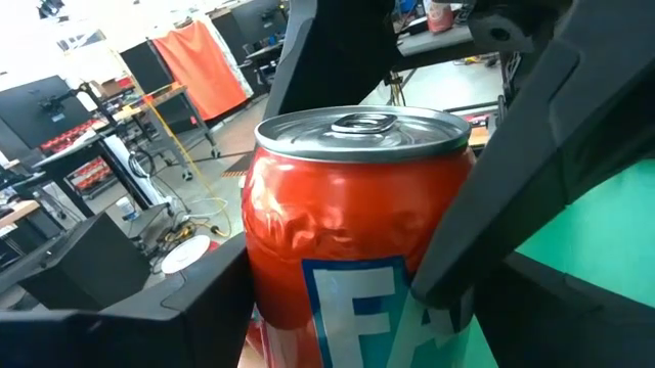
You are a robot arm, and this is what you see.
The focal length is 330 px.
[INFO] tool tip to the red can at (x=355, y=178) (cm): 4.6
